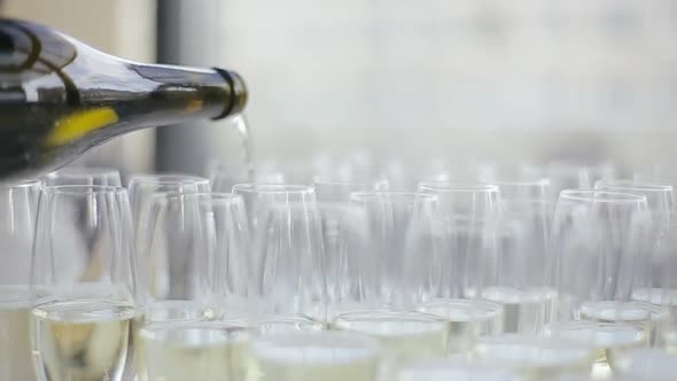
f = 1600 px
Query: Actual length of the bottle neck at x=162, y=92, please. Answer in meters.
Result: 0.097 meters
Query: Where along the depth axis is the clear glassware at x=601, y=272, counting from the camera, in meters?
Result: 0.829 meters
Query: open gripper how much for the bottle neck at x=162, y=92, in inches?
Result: 1.4 inches
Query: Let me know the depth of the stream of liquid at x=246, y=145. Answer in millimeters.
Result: 1075 millimeters
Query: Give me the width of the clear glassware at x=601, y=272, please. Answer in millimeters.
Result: 50 millimeters
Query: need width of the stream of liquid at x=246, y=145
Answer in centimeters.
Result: 0.6 centimeters
